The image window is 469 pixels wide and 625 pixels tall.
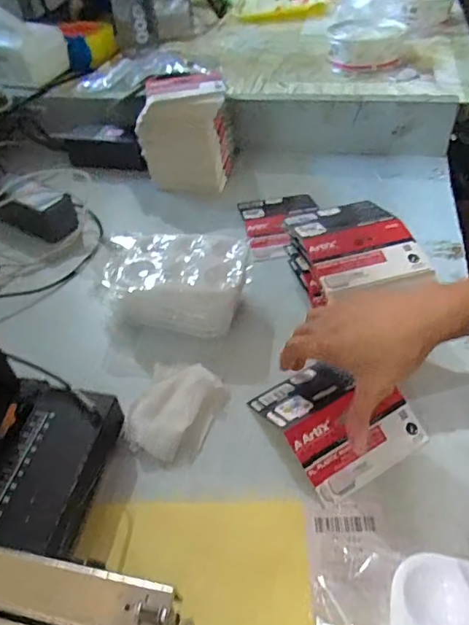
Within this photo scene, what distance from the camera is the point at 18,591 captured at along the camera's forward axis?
24.2cm

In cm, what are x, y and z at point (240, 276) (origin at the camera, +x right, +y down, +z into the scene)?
(0.5, -3.4, 46.6)

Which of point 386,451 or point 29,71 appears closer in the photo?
point 386,451

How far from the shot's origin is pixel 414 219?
2.065ft

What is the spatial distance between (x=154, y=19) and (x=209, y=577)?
963mm

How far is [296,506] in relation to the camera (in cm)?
37.4

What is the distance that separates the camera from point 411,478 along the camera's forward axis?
38.4cm

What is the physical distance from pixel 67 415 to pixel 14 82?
2.264 feet

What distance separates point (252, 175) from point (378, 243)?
1.005ft

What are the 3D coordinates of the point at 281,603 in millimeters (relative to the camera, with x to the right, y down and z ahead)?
(33, 202, 340)

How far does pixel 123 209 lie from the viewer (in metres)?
0.67

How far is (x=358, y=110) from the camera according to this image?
0.70 m

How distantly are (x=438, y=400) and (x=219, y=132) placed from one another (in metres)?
0.45

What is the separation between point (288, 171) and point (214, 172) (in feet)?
0.41

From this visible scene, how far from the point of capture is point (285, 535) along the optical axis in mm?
365

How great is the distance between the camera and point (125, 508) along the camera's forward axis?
37.2 cm

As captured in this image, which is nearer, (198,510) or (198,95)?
(198,510)

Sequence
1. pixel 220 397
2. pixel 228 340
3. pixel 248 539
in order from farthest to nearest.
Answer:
1. pixel 228 340
2. pixel 220 397
3. pixel 248 539

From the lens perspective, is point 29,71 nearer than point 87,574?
No

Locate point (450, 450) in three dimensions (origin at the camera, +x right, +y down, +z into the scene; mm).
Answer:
(175, 112, 398)

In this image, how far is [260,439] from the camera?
41.4 centimetres

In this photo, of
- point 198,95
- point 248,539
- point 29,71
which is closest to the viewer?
point 248,539

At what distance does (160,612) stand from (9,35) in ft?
3.00
